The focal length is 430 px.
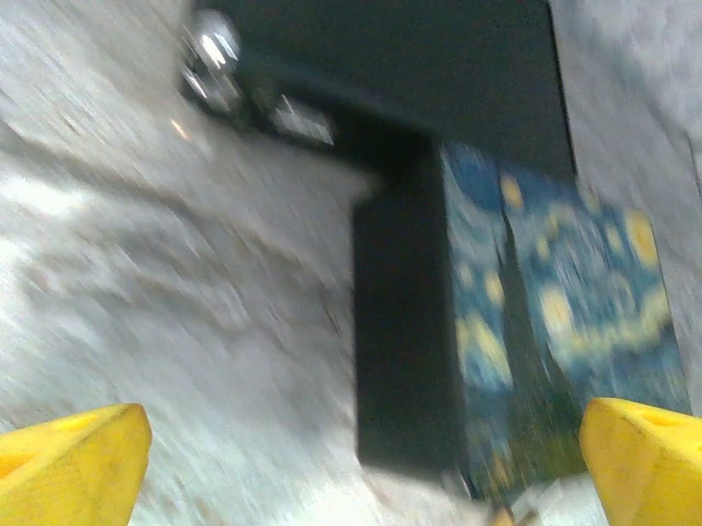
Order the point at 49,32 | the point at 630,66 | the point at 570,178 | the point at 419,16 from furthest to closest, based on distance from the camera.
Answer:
the point at 630,66, the point at 570,178, the point at 419,16, the point at 49,32

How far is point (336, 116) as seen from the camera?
9.24 inches

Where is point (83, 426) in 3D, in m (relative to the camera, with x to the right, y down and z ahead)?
(-0.050, 0.030, 0.078)

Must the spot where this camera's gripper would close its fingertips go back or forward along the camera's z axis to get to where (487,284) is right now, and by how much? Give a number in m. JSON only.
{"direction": "forward", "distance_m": 0.126}

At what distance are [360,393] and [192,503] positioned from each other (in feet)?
0.334

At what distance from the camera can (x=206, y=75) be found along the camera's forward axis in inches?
8.16

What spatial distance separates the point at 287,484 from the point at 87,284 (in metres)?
0.142

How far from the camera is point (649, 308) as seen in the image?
313 millimetres

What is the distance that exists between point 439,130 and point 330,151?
66 mm

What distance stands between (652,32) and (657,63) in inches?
2.46

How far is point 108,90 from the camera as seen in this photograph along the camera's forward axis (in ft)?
0.722

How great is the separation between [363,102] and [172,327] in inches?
5.97

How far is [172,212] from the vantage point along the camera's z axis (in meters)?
0.225

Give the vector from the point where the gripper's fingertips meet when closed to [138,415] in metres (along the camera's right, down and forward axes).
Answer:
(-0.048, -0.002, -0.002)

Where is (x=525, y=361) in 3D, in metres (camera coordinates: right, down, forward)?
(0.088, 0.051, 0.223)

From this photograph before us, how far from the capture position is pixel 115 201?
0.691ft

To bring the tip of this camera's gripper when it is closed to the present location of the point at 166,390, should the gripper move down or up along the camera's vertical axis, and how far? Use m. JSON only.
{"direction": "down", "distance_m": 0.026}

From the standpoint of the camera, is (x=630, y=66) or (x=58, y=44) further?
(x=630, y=66)

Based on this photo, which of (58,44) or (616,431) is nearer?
(616,431)

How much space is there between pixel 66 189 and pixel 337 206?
0.492ft

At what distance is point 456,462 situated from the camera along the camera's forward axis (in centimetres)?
18.6

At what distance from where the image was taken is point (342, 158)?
27.4cm

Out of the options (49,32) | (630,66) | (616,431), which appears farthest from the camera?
(630,66)

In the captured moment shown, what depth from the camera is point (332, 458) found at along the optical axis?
0.243 metres

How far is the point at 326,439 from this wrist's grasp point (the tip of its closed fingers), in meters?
0.165

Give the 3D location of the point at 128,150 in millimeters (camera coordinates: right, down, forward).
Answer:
(-117, -58, 219)

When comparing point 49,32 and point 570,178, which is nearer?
point 49,32
